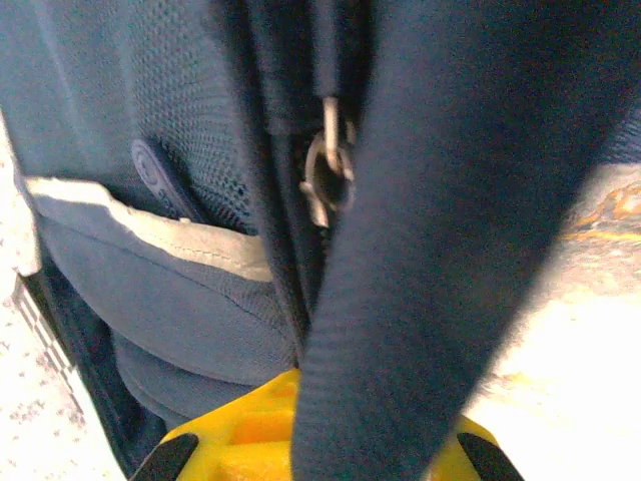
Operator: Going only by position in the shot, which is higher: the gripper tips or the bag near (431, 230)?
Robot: the bag near (431, 230)
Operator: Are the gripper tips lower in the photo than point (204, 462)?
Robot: no
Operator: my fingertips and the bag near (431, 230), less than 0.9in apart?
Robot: no
